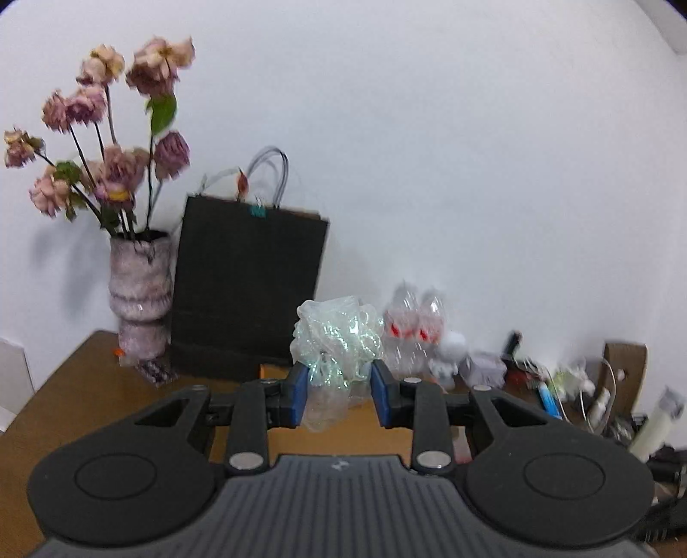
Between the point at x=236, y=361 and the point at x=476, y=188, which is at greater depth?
The point at x=476, y=188 sits farther back.
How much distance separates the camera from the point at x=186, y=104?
I'd say 491 millimetres.
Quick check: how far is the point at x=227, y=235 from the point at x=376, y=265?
Close to 305 millimetres.
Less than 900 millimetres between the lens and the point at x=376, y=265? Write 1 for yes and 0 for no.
1
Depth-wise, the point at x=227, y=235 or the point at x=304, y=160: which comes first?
The point at x=227, y=235 is the nearer one.
